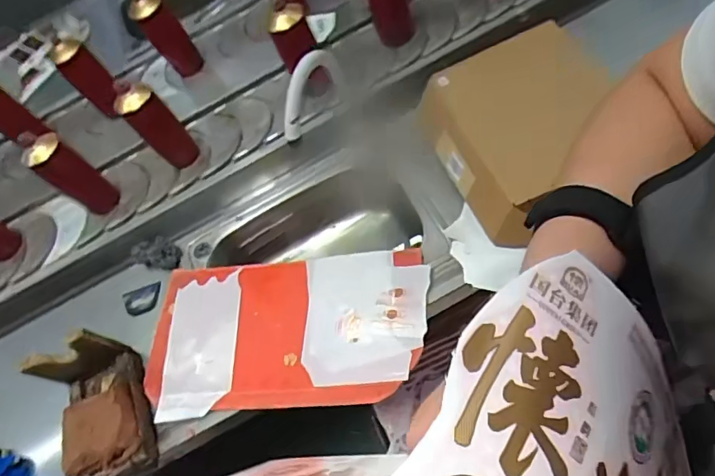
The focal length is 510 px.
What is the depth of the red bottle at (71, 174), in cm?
101.0
